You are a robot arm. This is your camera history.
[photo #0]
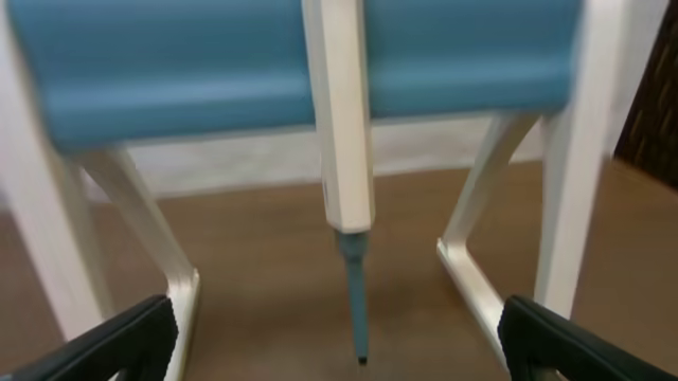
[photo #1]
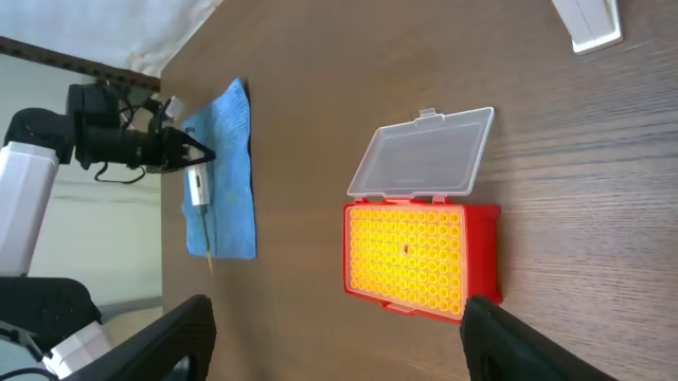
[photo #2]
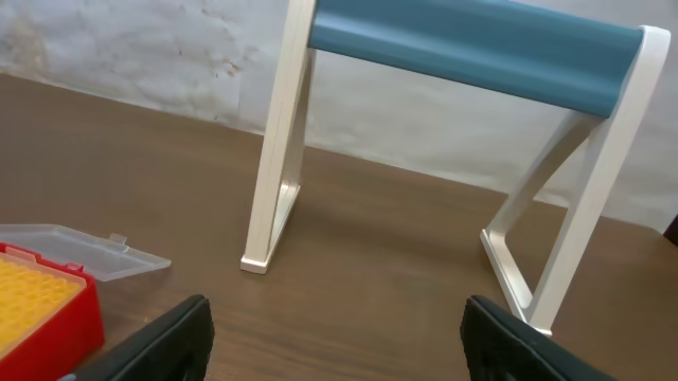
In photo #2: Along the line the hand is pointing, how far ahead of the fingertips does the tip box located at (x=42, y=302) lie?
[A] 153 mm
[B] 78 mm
B
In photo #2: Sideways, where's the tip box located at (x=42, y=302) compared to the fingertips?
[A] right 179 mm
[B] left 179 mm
B
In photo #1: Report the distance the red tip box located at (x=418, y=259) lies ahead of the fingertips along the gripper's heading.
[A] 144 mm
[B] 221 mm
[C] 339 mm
A
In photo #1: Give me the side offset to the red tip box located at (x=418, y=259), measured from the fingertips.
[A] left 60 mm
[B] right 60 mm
B
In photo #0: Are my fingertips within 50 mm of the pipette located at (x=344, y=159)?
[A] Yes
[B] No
B
